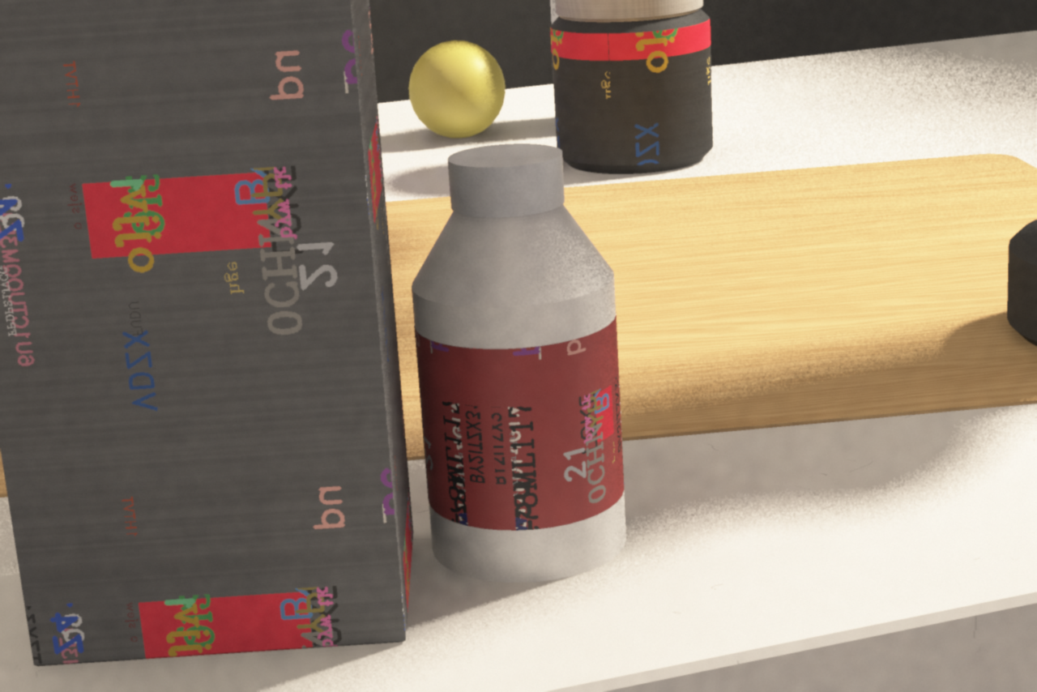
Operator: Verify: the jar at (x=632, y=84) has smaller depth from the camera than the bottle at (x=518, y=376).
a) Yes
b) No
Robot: b) No
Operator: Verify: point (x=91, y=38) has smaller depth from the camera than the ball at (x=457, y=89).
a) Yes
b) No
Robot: a) Yes
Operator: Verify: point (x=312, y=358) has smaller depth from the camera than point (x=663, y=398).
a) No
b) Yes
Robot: b) Yes
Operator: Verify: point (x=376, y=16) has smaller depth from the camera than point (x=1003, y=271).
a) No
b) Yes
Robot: a) No
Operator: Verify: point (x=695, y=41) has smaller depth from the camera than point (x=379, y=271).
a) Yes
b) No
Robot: b) No
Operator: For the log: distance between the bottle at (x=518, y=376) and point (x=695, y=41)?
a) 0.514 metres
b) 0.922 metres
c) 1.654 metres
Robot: a) 0.514 metres
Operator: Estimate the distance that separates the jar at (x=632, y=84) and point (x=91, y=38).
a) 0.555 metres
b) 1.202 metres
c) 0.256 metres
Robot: a) 0.555 metres
